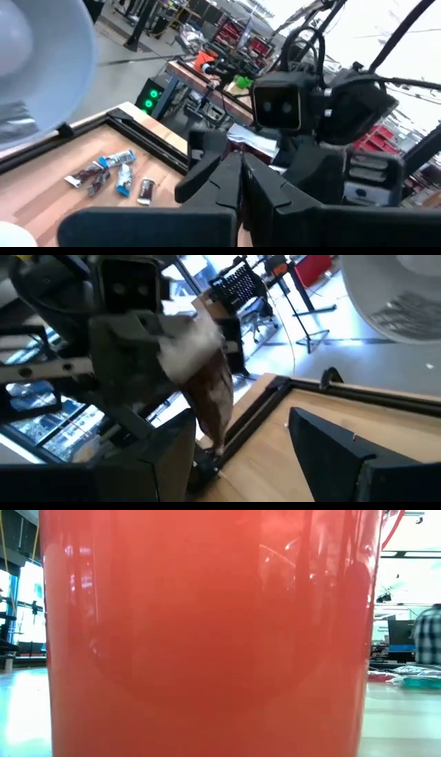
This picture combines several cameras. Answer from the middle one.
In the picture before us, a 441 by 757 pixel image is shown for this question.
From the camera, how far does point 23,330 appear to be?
5.24 inches

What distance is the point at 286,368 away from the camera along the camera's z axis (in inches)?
101.63

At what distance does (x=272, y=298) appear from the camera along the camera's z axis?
359.5cm

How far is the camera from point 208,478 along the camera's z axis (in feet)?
1.82

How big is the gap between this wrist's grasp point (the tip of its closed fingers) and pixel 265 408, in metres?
0.54

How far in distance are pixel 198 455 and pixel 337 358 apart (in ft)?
6.48

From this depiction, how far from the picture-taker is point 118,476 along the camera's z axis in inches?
1.63

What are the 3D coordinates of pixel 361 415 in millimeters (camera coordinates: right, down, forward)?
(277, 77, 451)

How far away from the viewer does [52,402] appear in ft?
0.48

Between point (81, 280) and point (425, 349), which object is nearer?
point (81, 280)

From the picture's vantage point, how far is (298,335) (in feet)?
9.94

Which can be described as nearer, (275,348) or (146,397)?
(146,397)

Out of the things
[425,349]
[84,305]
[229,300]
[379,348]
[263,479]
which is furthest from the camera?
[229,300]

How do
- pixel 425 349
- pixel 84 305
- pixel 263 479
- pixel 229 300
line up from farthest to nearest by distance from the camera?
1. pixel 229 300
2. pixel 425 349
3. pixel 263 479
4. pixel 84 305

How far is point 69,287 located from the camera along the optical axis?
0.20 metres

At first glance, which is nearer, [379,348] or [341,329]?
[379,348]

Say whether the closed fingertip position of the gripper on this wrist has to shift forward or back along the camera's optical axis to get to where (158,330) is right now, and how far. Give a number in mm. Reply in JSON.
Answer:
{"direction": "forward", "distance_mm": 44}

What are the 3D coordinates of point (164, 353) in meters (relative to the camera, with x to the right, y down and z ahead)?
(-0.030, -0.013, 0.111)

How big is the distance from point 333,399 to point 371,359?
1.66 metres

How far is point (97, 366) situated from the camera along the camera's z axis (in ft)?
0.45

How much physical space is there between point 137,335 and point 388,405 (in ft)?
1.57

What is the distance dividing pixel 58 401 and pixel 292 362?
2.63 meters

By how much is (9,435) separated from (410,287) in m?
3.72

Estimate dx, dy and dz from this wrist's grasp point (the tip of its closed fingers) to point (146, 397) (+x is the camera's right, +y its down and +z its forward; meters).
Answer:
(-0.059, -0.006, 0.029)

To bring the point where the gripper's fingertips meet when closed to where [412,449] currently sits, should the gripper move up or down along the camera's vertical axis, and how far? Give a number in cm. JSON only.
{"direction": "down", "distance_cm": 9.5}

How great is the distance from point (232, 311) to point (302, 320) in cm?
147.8

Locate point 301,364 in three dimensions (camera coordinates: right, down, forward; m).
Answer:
(0.835, -0.154, 2.443)
